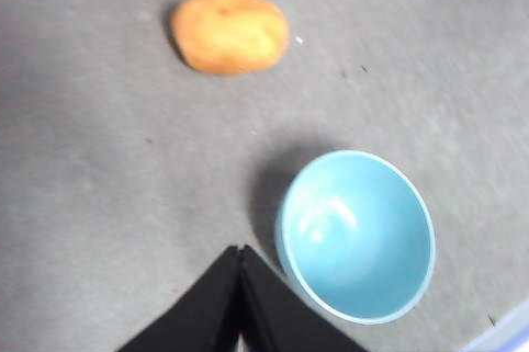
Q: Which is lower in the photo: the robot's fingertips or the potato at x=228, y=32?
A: The robot's fingertips.
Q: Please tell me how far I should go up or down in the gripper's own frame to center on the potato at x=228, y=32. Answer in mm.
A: Up 32 millimeters.
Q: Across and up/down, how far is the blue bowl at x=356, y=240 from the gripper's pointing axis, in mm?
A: Right 92 millimeters, down 126 millimeters.
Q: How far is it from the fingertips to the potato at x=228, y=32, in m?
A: 0.273 meters.
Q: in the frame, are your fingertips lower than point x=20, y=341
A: No.
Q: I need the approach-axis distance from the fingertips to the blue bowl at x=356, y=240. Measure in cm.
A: 24.4 centimeters.
